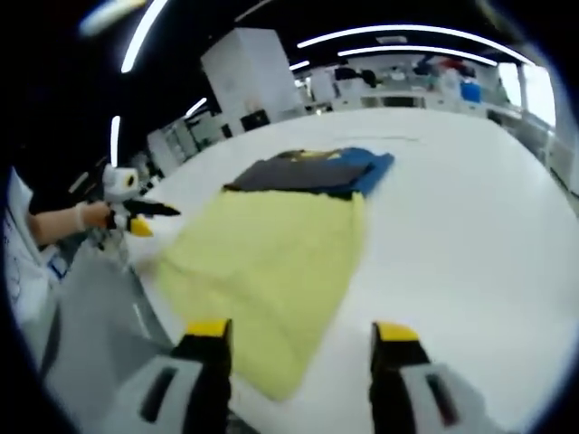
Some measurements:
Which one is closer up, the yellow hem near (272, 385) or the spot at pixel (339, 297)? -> The yellow hem near (272, 385)
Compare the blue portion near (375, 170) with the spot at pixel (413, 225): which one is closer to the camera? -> The spot at pixel (413, 225)
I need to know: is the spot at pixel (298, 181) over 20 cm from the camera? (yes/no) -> Yes
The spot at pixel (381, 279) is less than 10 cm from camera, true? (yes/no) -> No
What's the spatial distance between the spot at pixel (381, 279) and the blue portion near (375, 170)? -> 19.4 cm
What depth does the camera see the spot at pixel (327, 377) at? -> 10.9 cm
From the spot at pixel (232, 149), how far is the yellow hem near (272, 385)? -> 105.9 cm
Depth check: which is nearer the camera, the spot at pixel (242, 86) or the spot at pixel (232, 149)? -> The spot at pixel (232, 149)
